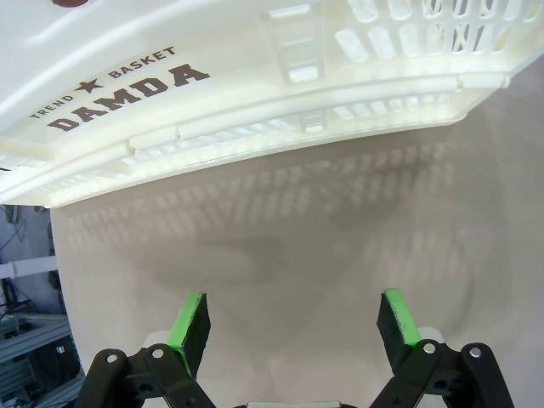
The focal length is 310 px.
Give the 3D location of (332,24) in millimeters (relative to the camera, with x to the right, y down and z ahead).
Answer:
(17, -53, 76)

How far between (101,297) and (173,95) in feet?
0.72

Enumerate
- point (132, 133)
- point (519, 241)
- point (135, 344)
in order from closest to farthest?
point (132, 133)
point (519, 241)
point (135, 344)

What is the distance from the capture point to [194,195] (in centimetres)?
22.9

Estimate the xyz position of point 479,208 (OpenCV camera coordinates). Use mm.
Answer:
(153, -1, 190)

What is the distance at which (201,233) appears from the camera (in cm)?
22.7

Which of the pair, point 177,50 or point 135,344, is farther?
point 135,344

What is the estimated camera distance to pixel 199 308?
0.12 m

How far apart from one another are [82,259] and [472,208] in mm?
332

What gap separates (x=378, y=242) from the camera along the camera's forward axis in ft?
0.67

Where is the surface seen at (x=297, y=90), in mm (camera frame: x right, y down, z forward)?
(11, -48, 117)

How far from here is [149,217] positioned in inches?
9.28

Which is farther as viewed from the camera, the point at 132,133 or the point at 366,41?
the point at 132,133

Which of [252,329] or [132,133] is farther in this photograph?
[252,329]

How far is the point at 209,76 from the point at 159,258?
0.17 metres

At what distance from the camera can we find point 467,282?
19.1 centimetres

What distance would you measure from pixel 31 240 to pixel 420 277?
1786mm

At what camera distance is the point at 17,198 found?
7.35 inches

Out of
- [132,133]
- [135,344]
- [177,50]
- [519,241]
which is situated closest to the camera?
[177,50]

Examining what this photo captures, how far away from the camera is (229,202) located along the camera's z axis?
22.3 centimetres

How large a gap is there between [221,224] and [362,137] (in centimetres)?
11.9

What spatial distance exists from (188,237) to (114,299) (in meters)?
0.10

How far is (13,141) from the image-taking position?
102mm
